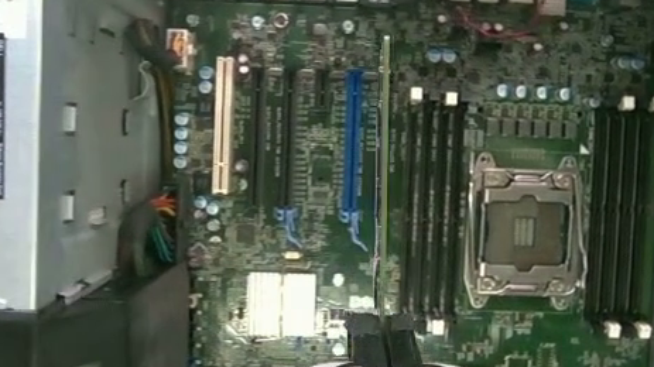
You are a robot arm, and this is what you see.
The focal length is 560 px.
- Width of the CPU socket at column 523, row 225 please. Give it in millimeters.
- 78 millimeters
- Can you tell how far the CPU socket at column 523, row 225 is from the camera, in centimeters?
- 36.6 centimeters
